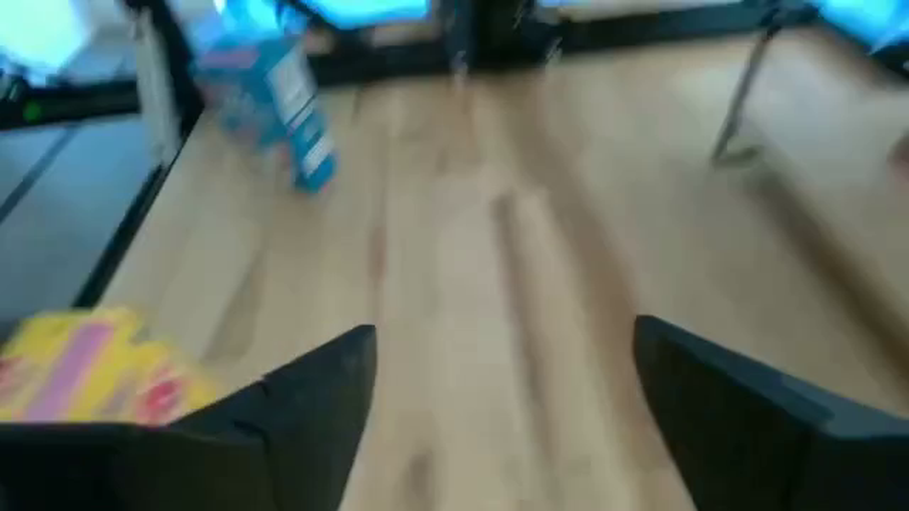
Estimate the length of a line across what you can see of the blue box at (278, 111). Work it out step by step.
True size ~ 8.1 cm
Edge pixels: (226, 129), (315, 100)
Size in pixels = sqrt((315 - 226)**2 + (129 - 100)**2) = 94 px
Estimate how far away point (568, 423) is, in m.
0.266
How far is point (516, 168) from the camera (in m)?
0.423
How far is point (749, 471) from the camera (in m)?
0.067
